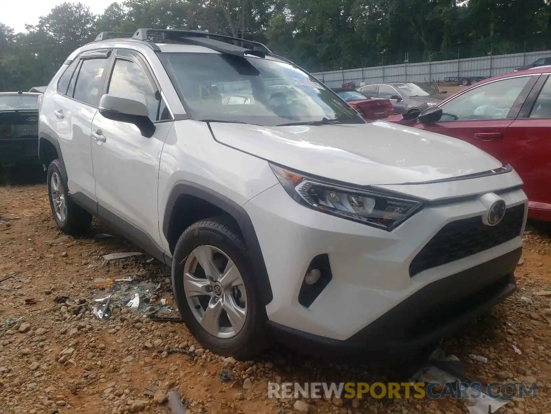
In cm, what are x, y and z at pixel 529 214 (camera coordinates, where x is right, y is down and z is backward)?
(219, 6, -398)

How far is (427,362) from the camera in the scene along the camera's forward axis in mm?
2492

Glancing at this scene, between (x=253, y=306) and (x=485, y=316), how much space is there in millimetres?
1661

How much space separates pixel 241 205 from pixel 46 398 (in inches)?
55.8

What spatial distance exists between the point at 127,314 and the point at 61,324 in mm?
423

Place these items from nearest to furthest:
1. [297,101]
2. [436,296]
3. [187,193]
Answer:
[436,296] < [187,193] < [297,101]

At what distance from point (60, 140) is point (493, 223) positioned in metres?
3.64

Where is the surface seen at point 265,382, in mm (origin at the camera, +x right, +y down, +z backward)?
(-53, 910, -2395)

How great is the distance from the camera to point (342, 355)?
6.59 feet

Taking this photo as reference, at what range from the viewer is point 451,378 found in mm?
2385

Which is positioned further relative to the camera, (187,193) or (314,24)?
(314,24)

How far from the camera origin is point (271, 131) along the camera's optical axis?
2551mm

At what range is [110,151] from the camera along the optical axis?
10.7 feet

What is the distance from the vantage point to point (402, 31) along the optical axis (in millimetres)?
42906

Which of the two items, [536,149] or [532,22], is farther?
[532,22]

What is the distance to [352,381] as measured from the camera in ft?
7.84

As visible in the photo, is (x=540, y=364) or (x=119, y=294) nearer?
(x=540, y=364)

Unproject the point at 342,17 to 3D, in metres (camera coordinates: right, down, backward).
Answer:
(6.88, -19.56, -47.47)

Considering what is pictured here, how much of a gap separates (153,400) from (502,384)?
1.77m

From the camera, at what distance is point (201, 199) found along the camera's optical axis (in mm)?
2480

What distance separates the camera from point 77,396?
2.37 meters

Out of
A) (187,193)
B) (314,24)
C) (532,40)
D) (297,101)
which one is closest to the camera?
(187,193)

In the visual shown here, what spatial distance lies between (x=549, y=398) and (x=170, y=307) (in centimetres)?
232
